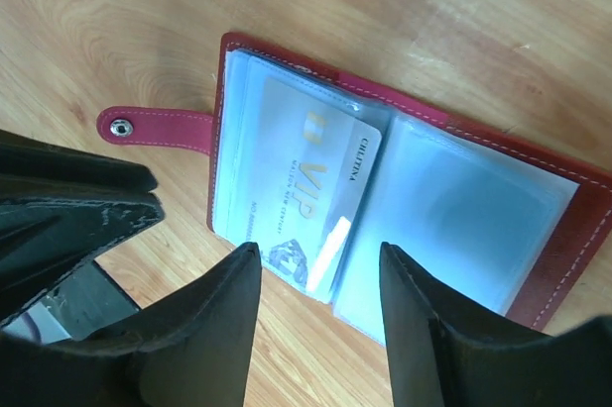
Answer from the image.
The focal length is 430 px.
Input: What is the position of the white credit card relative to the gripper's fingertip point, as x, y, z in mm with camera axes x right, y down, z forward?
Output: (-3, -19, 32)
